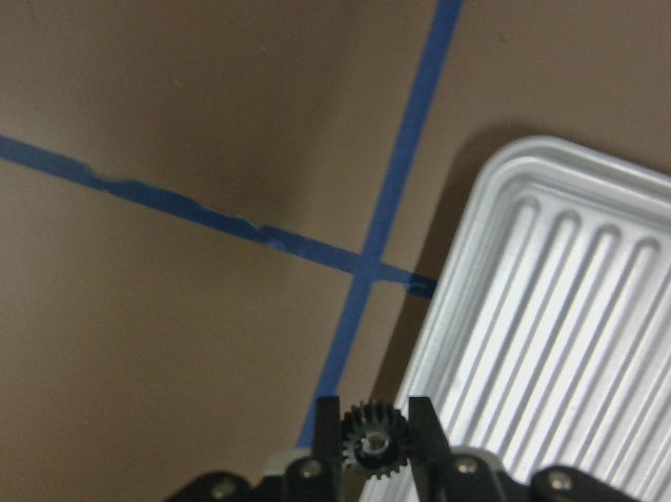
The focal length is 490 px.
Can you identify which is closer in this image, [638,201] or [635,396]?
[638,201]

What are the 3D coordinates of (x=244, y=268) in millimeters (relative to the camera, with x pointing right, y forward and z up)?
(-42, 229, -8)

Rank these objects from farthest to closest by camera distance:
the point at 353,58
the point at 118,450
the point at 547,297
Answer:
the point at 118,450, the point at 547,297, the point at 353,58

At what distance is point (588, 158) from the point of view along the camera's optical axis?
21.3 cm

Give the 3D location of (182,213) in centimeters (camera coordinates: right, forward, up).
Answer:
(-7.0, 22.3, 1.7)

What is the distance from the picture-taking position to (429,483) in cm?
10.8

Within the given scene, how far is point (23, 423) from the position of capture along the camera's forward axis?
0.816ft

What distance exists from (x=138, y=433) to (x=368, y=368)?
122 millimetres

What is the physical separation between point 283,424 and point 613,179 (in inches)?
7.67

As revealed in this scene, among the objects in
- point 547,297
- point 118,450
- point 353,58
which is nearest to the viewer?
point 353,58

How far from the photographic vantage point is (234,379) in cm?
24.2

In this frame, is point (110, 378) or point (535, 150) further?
point (110, 378)

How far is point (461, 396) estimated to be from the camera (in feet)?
0.793

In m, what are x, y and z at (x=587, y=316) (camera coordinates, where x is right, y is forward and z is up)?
(0.120, 0.233, -0.031)

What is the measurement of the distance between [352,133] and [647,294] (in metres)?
0.158

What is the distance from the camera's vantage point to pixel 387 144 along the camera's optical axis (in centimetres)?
21.6

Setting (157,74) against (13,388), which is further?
(13,388)

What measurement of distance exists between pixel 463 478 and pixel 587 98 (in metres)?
0.175

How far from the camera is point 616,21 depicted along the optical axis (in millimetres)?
204

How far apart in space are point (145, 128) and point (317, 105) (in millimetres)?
76

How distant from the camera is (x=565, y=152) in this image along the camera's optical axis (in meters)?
0.211

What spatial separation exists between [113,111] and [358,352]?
15.6 cm

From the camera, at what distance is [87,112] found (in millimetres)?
213
